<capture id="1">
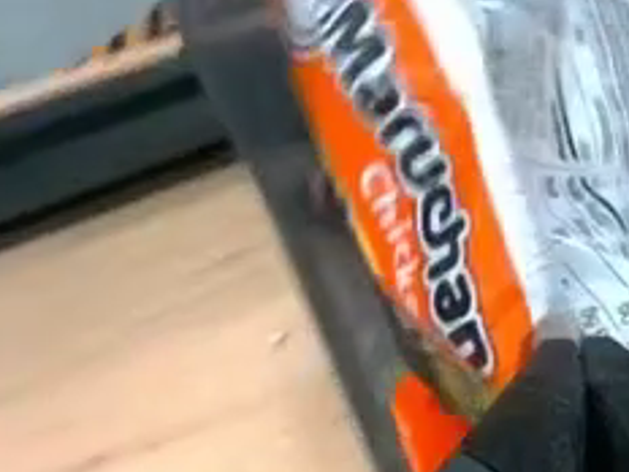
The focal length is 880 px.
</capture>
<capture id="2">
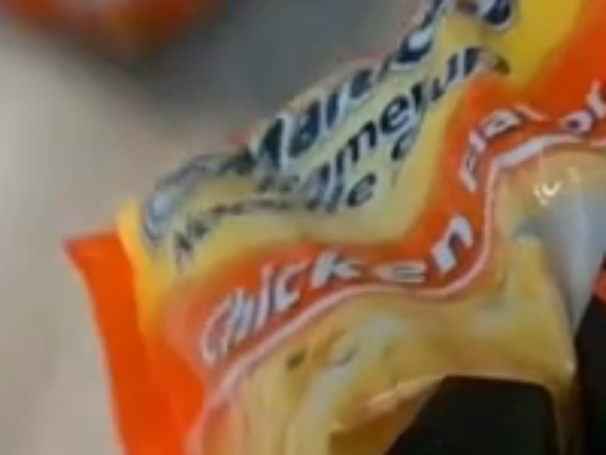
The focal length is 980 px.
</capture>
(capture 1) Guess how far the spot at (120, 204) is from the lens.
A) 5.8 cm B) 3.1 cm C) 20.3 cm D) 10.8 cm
C

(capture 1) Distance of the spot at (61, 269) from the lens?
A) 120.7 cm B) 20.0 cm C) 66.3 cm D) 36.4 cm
B

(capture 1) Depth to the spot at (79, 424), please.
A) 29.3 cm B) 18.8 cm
B

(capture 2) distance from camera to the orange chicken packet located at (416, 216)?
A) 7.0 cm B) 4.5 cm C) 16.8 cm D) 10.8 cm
D

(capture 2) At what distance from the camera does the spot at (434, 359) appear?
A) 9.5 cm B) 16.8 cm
A

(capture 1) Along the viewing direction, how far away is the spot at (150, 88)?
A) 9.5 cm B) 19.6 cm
B

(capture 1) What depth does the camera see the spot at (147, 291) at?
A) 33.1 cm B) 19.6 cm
B

